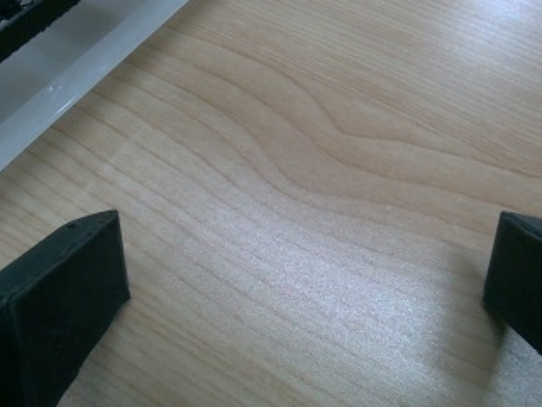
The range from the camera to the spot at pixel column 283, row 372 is 11.4 centimeters.
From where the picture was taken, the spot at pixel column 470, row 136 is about 14.1 centimeters away.
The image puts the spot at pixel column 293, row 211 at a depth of 13.2 centimeters.
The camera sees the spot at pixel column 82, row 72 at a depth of 15.0 centimeters.
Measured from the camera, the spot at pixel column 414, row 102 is 14.8 centimeters away.
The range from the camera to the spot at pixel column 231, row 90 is 15.2 centimeters.
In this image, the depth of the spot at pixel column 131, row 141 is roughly 14.4 centimeters.
